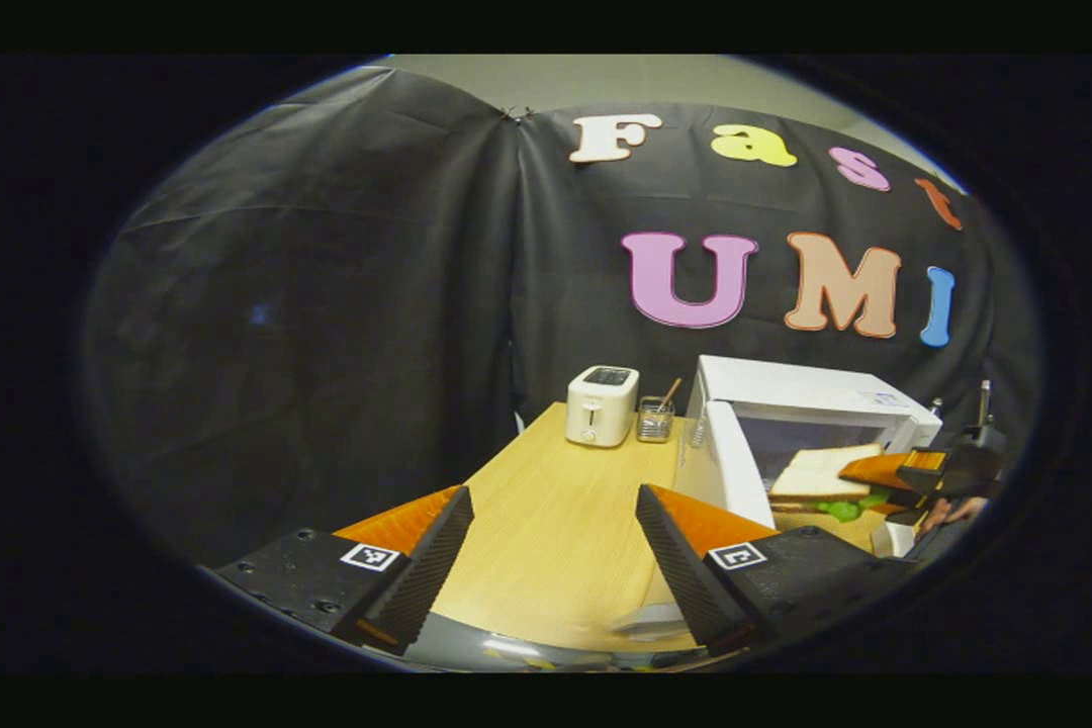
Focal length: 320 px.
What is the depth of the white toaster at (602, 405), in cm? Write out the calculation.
Real span ≈ 13.4 cm
Edge pixels: (567, 402), (634, 409)
Span in the image = sqrt((634 - 567)^2 + (409 - 402)^2) = 67 px
Distance = focal length * real span / span in the image = 320 * 13.4 / 67 = 64.0 cm
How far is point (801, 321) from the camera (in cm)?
57.6
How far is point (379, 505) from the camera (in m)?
0.499
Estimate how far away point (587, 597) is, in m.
0.282
